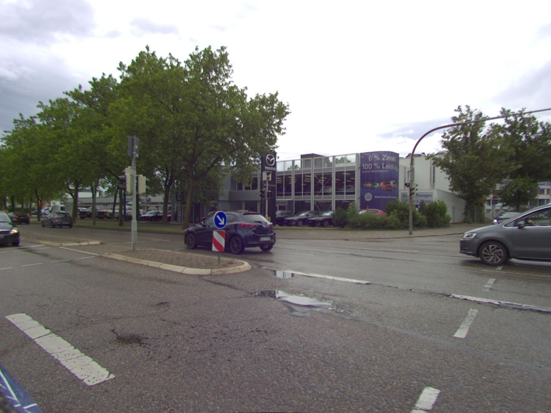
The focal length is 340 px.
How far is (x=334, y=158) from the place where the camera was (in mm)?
33784

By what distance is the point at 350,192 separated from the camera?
33.7 meters

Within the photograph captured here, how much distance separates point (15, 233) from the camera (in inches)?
564

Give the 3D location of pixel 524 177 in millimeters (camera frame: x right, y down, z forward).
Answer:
(29051, -3279, 40091)

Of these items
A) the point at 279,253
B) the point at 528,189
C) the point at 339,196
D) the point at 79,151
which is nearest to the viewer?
the point at 279,253

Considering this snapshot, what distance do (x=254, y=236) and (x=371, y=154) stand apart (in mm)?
22950

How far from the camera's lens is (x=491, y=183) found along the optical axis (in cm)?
3206

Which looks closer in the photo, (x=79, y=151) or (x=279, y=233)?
(x=279, y=233)

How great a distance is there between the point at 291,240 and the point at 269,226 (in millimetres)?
910

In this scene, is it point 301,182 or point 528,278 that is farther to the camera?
point 301,182

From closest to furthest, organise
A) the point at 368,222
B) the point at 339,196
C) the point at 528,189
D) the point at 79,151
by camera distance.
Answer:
the point at 368,222 < the point at 79,151 < the point at 339,196 < the point at 528,189

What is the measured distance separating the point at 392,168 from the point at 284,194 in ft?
40.6

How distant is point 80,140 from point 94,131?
383 centimetres

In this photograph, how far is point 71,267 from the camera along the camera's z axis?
9048 mm

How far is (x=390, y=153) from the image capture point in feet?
102

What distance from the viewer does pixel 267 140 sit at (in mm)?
26470

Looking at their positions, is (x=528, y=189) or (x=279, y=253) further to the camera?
(x=528, y=189)

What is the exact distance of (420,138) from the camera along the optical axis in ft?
66.6

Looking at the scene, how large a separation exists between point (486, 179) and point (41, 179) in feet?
152

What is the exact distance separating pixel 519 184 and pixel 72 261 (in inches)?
1841

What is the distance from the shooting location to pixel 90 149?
79.6ft

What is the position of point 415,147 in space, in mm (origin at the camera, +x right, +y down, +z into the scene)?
(8349, -3435, 20490)

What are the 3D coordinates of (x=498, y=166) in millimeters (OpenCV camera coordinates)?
(21058, -3668, 32449)
